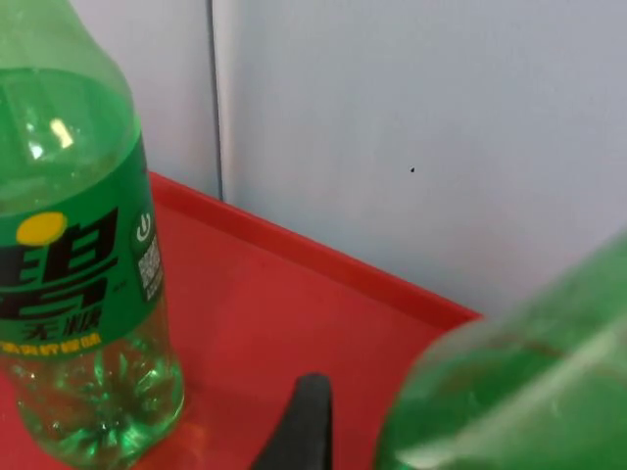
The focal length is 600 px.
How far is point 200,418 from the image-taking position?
277 millimetres

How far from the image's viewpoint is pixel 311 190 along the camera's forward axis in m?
0.321

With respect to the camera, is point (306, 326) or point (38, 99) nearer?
point (38, 99)

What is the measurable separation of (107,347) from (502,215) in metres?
0.183

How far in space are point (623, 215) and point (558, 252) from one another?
0.119 feet

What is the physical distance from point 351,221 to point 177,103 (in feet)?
0.369

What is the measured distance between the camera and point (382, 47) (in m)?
0.247

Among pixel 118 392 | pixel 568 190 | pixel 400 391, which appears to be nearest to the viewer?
pixel 118 392

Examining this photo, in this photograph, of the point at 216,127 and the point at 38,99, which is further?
the point at 216,127

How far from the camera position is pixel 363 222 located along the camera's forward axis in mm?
320

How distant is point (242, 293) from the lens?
12.87 inches

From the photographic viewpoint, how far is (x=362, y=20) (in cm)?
24.2

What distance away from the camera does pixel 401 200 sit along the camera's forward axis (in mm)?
299

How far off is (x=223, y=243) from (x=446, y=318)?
0.434 ft

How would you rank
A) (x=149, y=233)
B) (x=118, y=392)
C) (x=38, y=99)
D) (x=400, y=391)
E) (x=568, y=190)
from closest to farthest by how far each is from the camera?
(x=38, y=99)
(x=149, y=233)
(x=118, y=392)
(x=568, y=190)
(x=400, y=391)

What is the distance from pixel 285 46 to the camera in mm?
267

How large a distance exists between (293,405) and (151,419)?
161 mm

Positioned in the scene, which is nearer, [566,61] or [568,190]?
[566,61]

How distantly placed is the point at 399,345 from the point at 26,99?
0.741 feet

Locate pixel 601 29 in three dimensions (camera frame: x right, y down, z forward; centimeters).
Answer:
(9.8, -7.6, 20.5)

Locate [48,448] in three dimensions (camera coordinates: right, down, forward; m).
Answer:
(-0.104, 0.078, 0.238)

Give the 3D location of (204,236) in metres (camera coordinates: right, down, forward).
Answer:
(-0.063, -0.009, 0.348)

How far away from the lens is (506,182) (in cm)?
26.5
